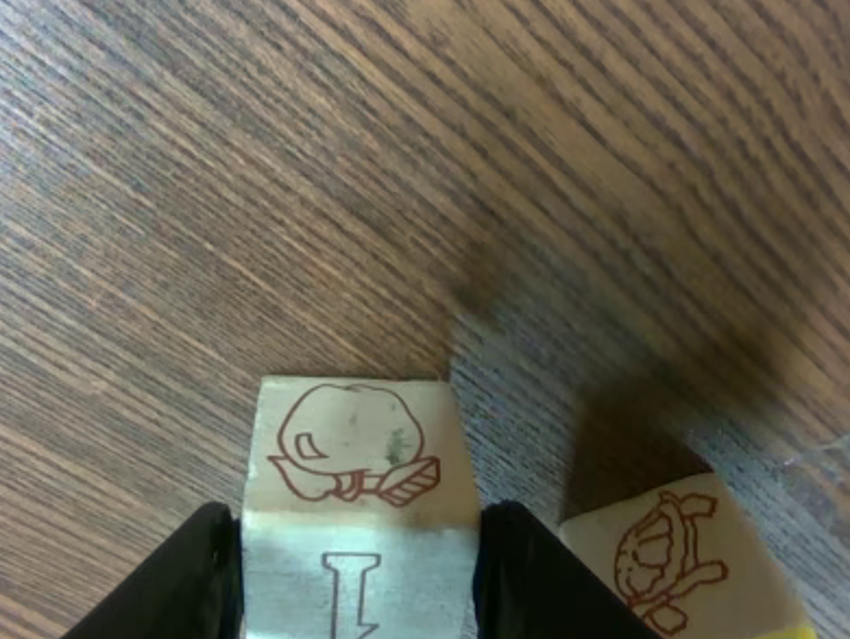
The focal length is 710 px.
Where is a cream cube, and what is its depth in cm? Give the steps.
Pixel: (358, 513)
Opposite edges: (243, 519), (478, 519)
Apparent span = 478 - 243 = 235 px
Real span ≈ 2.9 cm
Distance = focal length × real span / apparent span = 710 × 2.9 / 235 = 8.8 cm
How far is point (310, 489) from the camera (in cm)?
9.0
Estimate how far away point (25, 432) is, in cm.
11.7
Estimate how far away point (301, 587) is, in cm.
9.1
